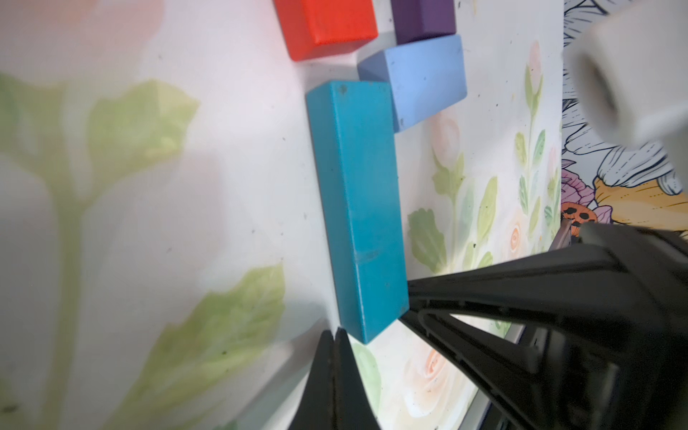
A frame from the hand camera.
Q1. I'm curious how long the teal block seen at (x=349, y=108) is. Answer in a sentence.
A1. The maximum extent of the teal block seen at (x=349, y=108) is roughly 3.6 inches.

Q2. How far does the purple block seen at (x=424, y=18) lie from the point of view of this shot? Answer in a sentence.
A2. The purple block seen at (x=424, y=18) appears at a camera distance of 4.0 inches.

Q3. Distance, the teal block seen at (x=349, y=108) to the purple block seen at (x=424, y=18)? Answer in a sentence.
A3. The distance from the teal block seen at (x=349, y=108) to the purple block seen at (x=424, y=18) is 2.3 inches.

